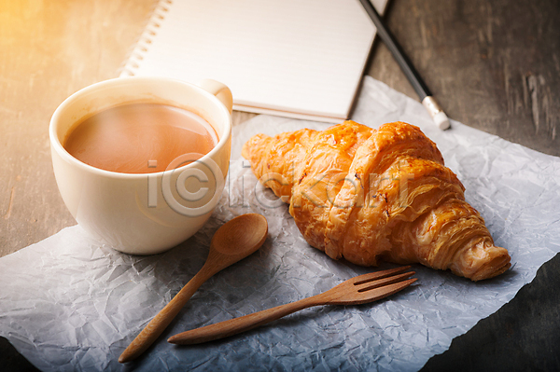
**Do you know how wide the hot chocolate in cup is? In mm, please. No need to be exact.**
98 mm

**Do you know how wide the croissant is? In mm, please. No need to be exact.**
76 mm

**How long is it, the croissant? In mm, please. No need to be exact.**
147 mm

**What size is the wooden fork along its longest edge? In mm, please. No need to be exact.**
128 mm

**What distance is there between the croissant at [376, 197] and the hot chocolate in cup at [152, 189]? In mm, please. No need to be exact.**
112 mm

